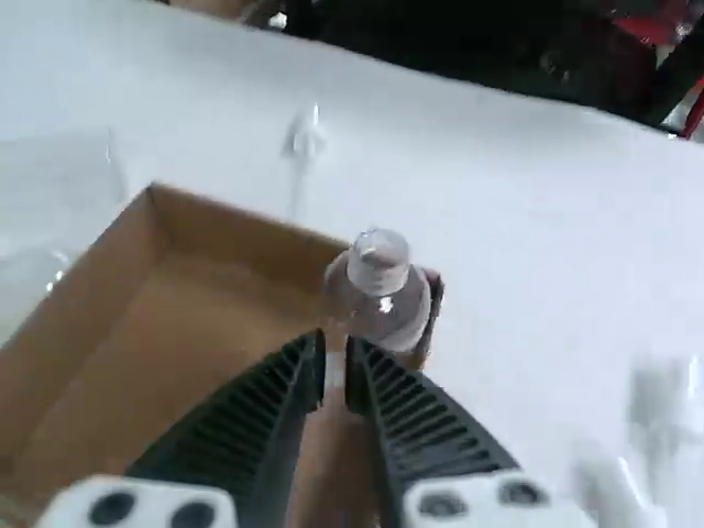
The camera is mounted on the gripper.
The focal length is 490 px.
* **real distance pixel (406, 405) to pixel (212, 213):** 17.8 centimetres
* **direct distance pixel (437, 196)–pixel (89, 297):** 22.0 centimetres
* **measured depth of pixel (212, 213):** 25.0 centimetres
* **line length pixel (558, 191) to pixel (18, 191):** 35.9 centimetres
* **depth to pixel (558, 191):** 35.7 centimetres
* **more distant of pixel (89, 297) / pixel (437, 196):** Pixel (437, 196)
